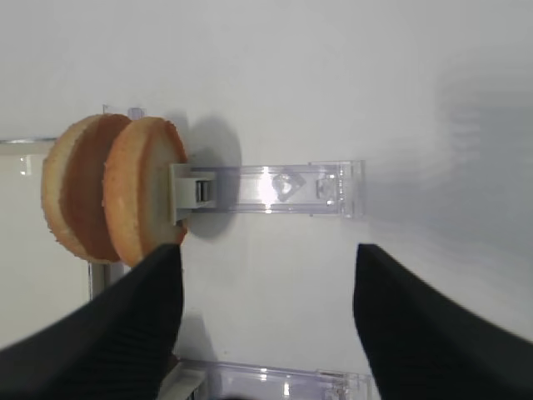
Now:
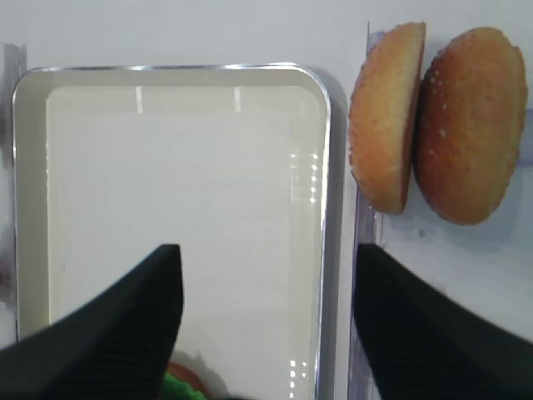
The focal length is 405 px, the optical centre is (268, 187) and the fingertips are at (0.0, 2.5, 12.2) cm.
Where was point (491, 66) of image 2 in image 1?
[119, 154]
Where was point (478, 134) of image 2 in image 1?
[110, 205]
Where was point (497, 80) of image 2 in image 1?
[121, 165]
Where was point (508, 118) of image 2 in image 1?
[127, 192]
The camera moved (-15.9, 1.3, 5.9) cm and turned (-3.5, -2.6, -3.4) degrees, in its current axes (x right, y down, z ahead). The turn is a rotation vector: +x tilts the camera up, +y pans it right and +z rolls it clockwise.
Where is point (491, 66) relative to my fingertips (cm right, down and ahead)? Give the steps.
In image 1: (119, 154)
Lens distortion: small
Corrected for the turn = (119, 154) rotated by (3.5, 2.6, 3.4) degrees = (141, 121)
Parallax in x = 141 - 491 = -350 px
Pixels from centre = 141 - 268 = -127 px
Depth = (focal length · move right - pixels from centre · move ahead) / parallax = (405 · (-15.9) - (-127) · 5.9) / (-350) = (-6439.5 - (-749.3)) / (-350) = -5690.2 / (-350) = 16.3 cm
Right of the camera = (x - centre x) · depth / focal length = (491 - 268) · 16.3 / 405 = 9.0 cm
Down from the camera = (y - centre y) · depth / focal length = (66 - 187) · 16.3 / 405 = -4.9 cm
From the fingertips = (right, down, depth) - fingertips = (9.0, -4.9, 16.3) - (0.0, 2.5, 12.2) = (9.0, -7.4, 4.1) cm
Between the fingers? no
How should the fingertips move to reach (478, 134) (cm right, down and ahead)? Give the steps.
In image 1: (110, 205)
Lens distortion: small
Corrected for the turn = (110, 205) rotated by (3.5, 2.6, 3.4) degrees = (131, 171)
Parallax in x = 131 - 478 = -347 px
Pixels from centre = 131 - 268 = -137 px
Depth = (focal length · move right - pixels from centre · move ahead) / parallax = (405 · (-15.9) - (-137) · 5.9) / (-347) = (-6439.5 - (-808.3)) / (-347) = -5631.2 / (-347) = 16.2 cm
Right of the camera = (x - centre x) · depth / focal length = (478 - 268) · 16.2 / 405 = 8.4 cm
Down from the camera = (y - centre y) · depth / focal length = (134 - 187) · 16.2 / 405 = -2.1 cm
From the fingertips = (right, down, depth) - fingertips = (8.4, -2.1, 16.2) - (0.0, 2.5, 12.2) = (8.4, -4.6, 4.0) cm
Between the fingers? no
